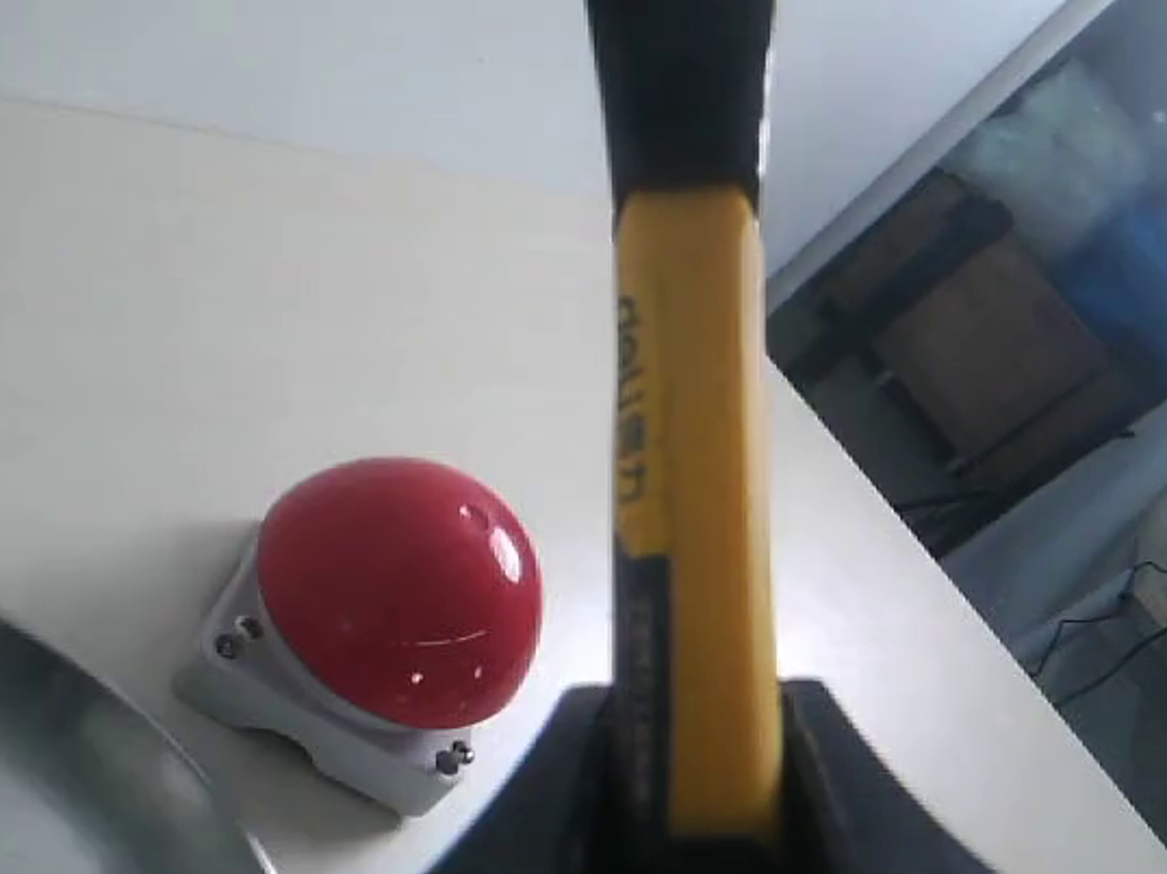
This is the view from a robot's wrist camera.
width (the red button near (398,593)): 8.5 centimeters
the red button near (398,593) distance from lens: 28.5 centimeters
